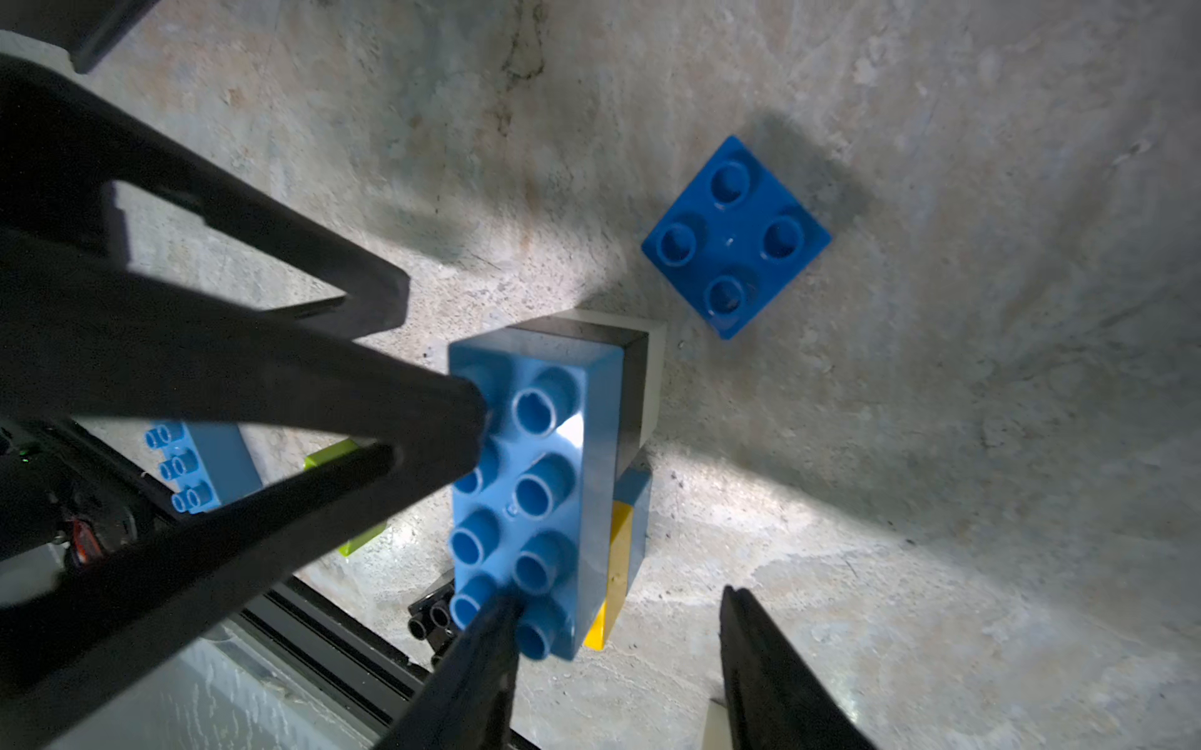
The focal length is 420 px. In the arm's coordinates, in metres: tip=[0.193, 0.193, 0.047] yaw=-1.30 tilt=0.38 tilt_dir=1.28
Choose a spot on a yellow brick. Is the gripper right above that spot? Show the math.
Yellow brick: at (623, 532)
Where the gripper would land: (657, 507)
Error right in the image ≈ -0.004 m
Error up in the image ≈ 0.003 m
Image right, in the arm's axes = (cos(yaw), sin(yaw)) = (cos(-1.30), sin(-1.30)) = (0.267, -0.964)
Image up, in the arm's axes = (-sin(yaw), cos(yaw)) = (0.964, 0.267)
Move = error right × image right + error up × image up = -0.004 × (0.267, -0.964) + 0.003 × (0.964, 0.267) = (0.002, 0.005) m
Target = tip + move = (0.193, 0.193) + (0.002, 0.005) = (0.195, 0.198) m
Distance to move = √(0.002² + 0.005²) = 0.005 m
Lined up (within 0.02 m)? 0.005 < 0.02, so yes
